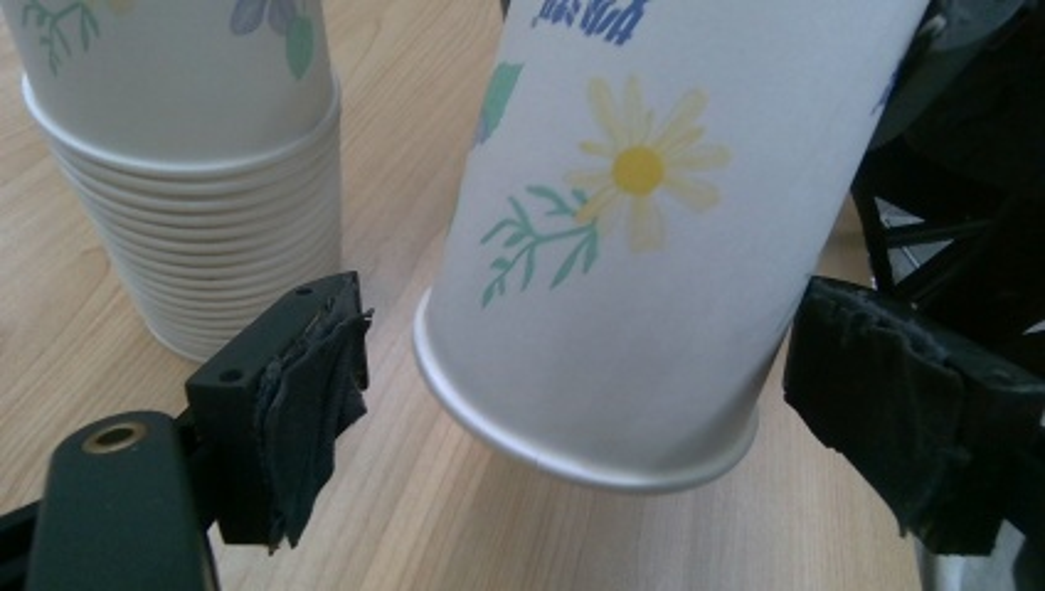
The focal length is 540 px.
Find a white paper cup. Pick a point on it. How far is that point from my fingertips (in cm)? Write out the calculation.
Where the fingertips would meet: pixel (570, 305), depth ≈ 11.2 cm
White paper cup: pixel (681, 114), depth ≈ 6.8 cm
Forward = object depth − fingertip depth = 6.8 − 11.2 = -4.4 cm
Right of the fingertips ≈ 1.1 cm
Down from the fingertips ≈ -2.5 cm
Total distance = √(forward² + right² + down²) = √((-4.4)² + 1.1² + (-2.5)²) = 5.2 cm
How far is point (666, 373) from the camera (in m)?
0.08
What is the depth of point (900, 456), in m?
0.06
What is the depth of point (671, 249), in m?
0.07
